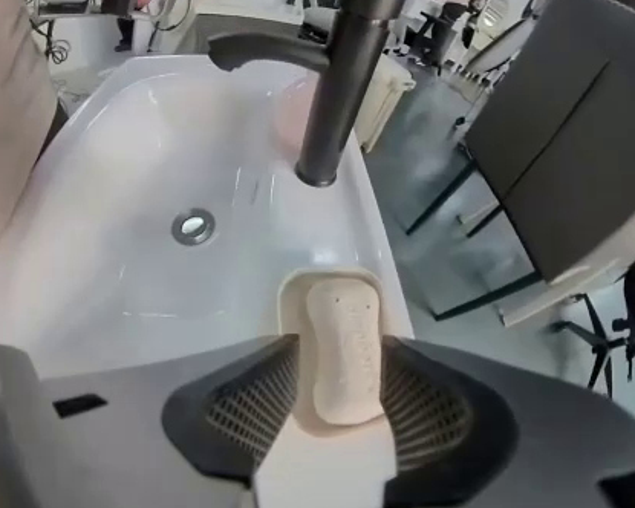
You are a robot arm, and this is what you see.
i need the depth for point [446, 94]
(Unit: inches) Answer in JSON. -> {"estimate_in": 68.1}
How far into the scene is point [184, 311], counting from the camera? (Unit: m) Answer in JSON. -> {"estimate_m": 0.256}
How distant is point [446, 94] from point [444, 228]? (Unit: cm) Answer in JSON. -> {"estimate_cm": 182.5}
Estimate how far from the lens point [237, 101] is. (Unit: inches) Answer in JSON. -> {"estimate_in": 12.1}
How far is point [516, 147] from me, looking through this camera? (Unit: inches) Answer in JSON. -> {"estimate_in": 12.4}
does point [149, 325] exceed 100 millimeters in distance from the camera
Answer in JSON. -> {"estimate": true}
